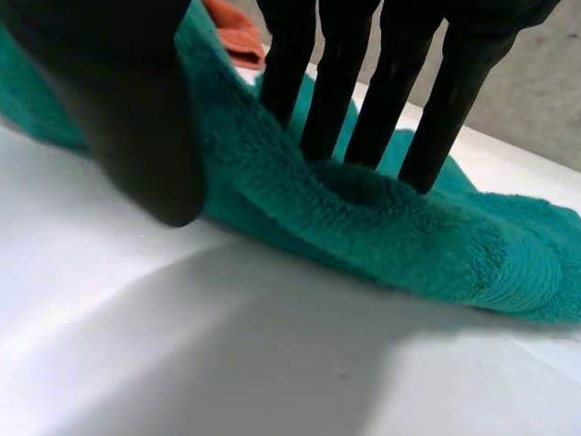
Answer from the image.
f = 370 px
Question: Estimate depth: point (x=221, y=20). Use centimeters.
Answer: approximately 57.4 cm

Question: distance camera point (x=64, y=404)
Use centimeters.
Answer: approximately 9.7 cm

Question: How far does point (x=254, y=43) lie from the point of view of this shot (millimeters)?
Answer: approximately 527 mm

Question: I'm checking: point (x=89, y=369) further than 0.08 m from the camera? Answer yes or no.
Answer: yes

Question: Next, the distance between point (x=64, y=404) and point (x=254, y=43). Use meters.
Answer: approximately 0.527 m

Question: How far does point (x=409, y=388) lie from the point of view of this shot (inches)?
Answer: approximately 4.9 in

